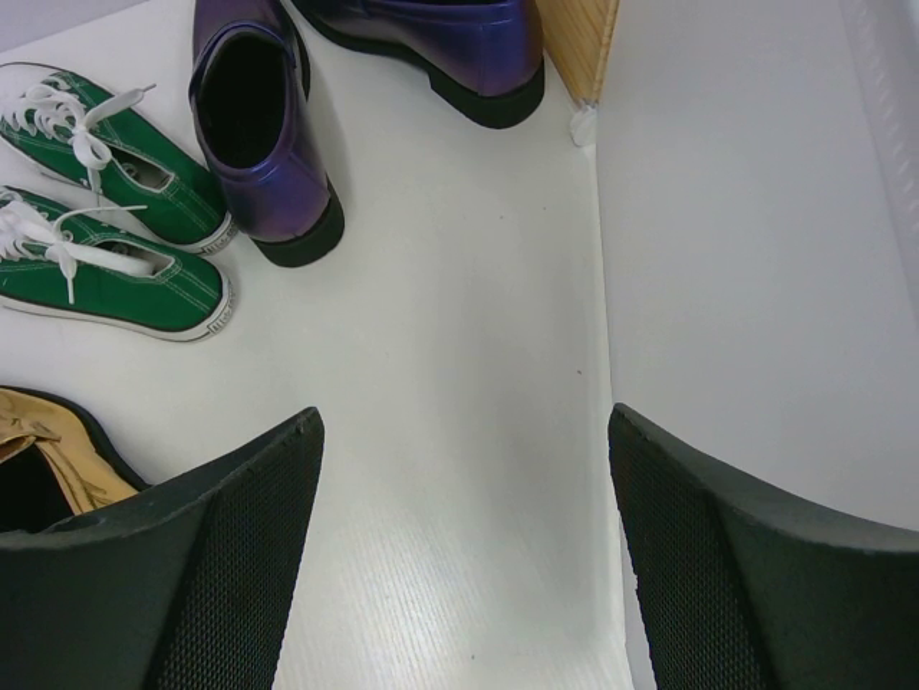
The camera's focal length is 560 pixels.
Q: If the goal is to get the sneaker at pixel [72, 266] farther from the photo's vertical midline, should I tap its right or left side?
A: right
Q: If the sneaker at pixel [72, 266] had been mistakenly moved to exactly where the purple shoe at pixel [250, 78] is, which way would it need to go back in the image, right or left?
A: left
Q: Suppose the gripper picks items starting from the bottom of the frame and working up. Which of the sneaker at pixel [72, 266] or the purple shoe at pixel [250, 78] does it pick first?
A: the sneaker
